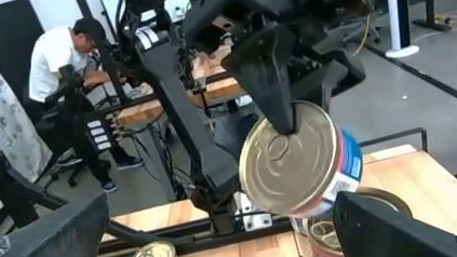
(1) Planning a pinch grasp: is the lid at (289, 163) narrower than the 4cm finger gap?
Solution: no
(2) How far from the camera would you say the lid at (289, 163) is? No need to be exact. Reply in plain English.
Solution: About 25cm.
